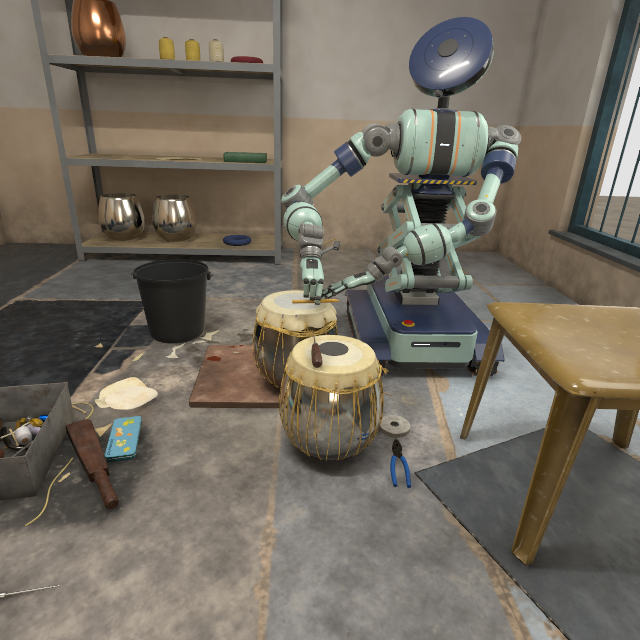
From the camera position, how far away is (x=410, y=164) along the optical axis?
5.074 feet

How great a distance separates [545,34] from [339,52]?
4.246ft

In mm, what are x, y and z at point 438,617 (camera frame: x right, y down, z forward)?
(224, 563, 847)

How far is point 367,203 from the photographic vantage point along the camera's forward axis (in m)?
3.285

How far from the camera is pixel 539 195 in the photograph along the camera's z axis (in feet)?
9.389

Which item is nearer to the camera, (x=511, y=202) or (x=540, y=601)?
(x=540, y=601)

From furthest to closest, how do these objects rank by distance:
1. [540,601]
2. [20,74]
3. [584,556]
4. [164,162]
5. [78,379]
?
[20,74]
[164,162]
[78,379]
[584,556]
[540,601]

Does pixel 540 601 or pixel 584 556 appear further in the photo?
pixel 584 556

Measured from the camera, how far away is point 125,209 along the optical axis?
2.884 m

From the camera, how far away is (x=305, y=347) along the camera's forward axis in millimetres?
1207

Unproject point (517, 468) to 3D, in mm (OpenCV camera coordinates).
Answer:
(541, 407, 1226)

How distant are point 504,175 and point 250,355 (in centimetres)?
112.2

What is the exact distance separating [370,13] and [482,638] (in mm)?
3212

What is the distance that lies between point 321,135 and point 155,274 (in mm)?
1732

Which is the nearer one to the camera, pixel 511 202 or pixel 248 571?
pixel 248 571

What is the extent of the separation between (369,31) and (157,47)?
4.430 ft

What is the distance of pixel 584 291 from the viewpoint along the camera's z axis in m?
2.407

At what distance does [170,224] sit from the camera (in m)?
2.902

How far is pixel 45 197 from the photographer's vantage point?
10.369 ft

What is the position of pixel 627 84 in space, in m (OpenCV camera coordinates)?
(1.625, -1.245, 2.367)

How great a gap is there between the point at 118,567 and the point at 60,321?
143.4 cm

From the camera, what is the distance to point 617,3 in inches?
87.38

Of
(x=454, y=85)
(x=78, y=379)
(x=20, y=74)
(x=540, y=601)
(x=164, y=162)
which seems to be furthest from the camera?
(x=20, y=74)
